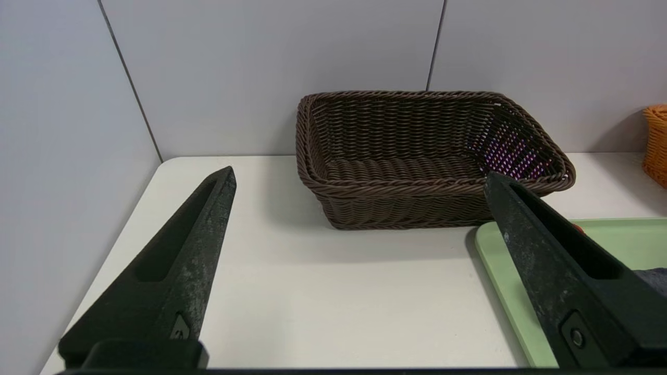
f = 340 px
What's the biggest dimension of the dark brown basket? 29.3 cm
